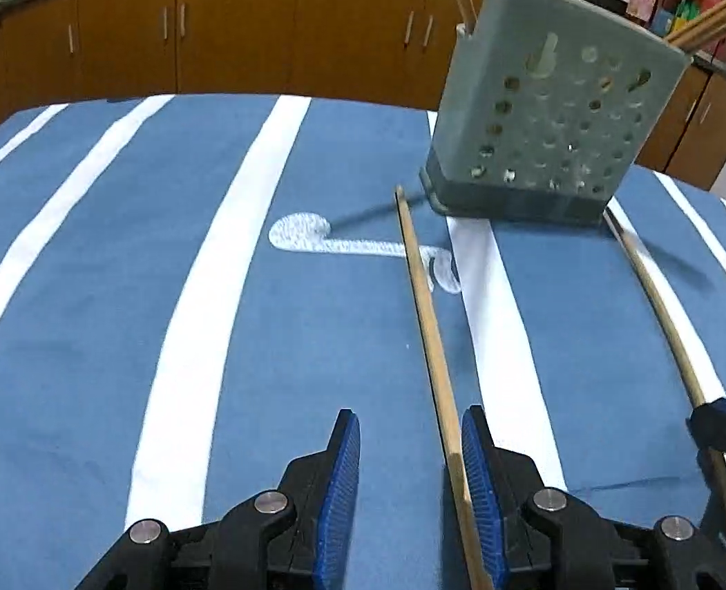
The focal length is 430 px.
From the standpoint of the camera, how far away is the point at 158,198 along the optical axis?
0.754ft

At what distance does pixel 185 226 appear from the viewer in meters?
0.214

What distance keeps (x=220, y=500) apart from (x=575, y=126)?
24.8cm

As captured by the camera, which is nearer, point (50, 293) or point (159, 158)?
point (50, 293)

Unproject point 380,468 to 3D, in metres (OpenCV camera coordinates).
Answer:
(0.005, 0.059, 0.139)

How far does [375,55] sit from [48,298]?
126.3cm

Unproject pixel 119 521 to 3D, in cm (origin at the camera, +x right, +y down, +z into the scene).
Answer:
(-8.4, 7.4, 11.1)

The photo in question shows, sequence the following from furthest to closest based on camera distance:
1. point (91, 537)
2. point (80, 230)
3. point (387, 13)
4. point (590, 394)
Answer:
point (387, 13) > point (80, 230) > point (590, 394) > point (91, 537)

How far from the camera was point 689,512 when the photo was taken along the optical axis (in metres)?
0.126

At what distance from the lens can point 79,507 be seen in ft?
0.363

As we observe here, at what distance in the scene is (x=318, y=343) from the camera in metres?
0.173

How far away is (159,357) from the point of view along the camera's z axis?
15.8 cm

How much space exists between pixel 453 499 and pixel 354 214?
16.0 cm

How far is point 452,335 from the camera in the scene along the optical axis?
18.4 centimetres

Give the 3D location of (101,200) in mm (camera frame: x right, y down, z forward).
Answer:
(-164, -59, 224)

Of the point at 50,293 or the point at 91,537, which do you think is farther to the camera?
the point at 50,293

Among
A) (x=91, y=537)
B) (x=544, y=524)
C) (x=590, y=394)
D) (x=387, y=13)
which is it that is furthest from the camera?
(x=387, y=13)

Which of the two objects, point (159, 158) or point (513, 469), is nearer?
point (513, 469)

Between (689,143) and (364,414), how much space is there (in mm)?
1923

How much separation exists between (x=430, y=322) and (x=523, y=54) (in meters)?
0.138

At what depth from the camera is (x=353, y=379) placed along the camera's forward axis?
6.41 inches

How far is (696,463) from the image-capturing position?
0.471ft

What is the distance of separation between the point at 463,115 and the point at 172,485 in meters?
0.213
